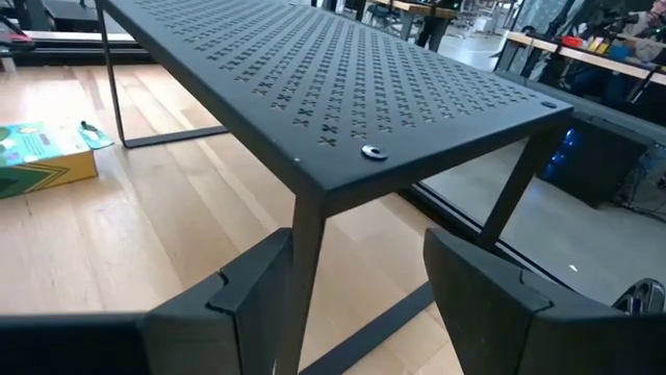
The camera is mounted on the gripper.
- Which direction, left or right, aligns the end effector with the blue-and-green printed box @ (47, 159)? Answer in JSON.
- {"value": "left"}
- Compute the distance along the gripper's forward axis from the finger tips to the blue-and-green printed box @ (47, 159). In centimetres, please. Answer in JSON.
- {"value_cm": 17.1}
